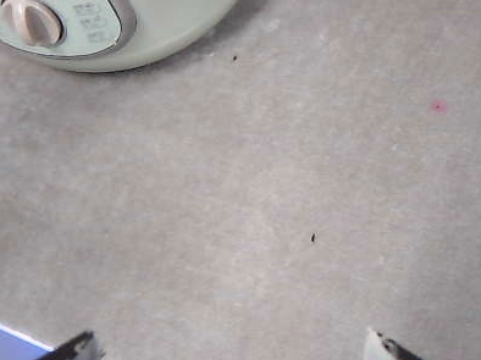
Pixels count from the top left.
**When the gripper slides sideways to push the dial at column 32, row 21, which side of the gripper trails, left or right, from the camera's view?**
Right.

**If you swept your gaze across the photo from one side edge to the other, which edge, right or left, should you start from to reach the dial at column 32, row 21 as early as possible?**
Left.

